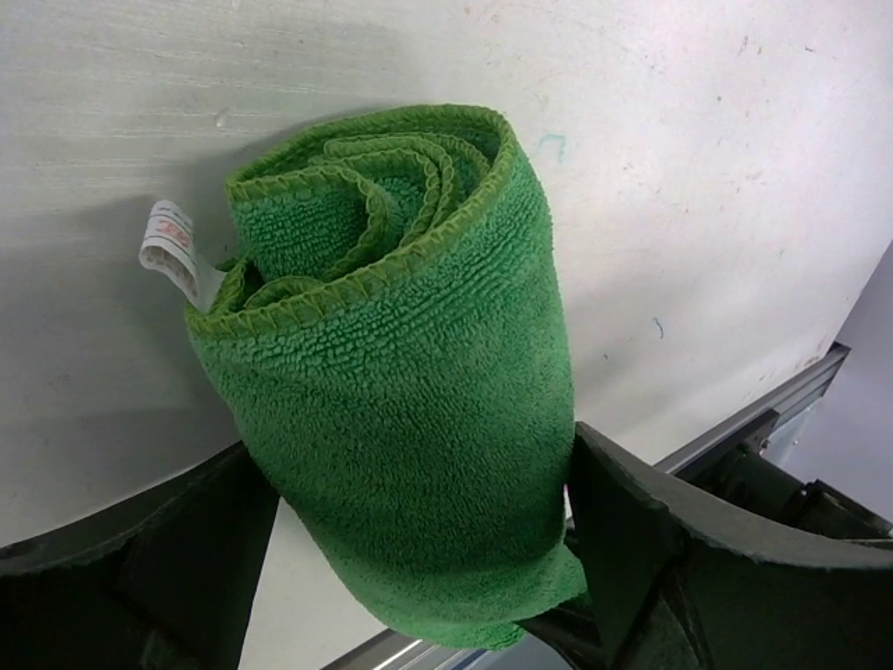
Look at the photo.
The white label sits 0.080 m from the gripper's fingertips.
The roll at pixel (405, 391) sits 0.063 m from the gripper's fingertips.
